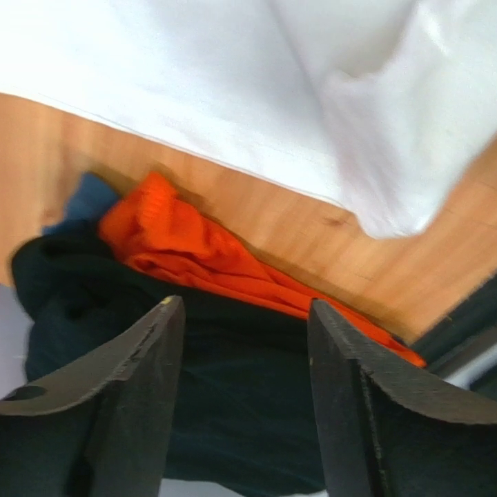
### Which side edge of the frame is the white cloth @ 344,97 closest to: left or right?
Right.

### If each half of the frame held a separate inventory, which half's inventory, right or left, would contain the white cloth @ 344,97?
Right.

